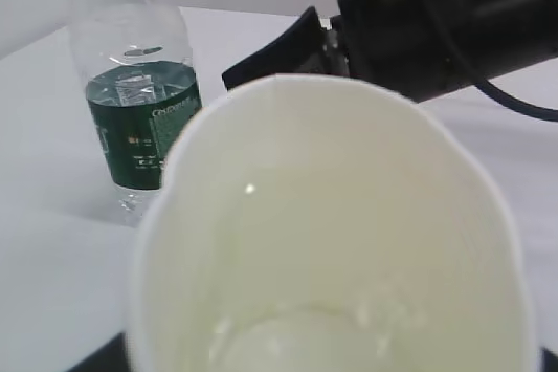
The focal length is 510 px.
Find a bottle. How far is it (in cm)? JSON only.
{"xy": [129, 40], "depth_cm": 23.7}
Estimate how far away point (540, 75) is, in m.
0.47
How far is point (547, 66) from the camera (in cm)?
48.3
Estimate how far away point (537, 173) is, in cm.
34.4
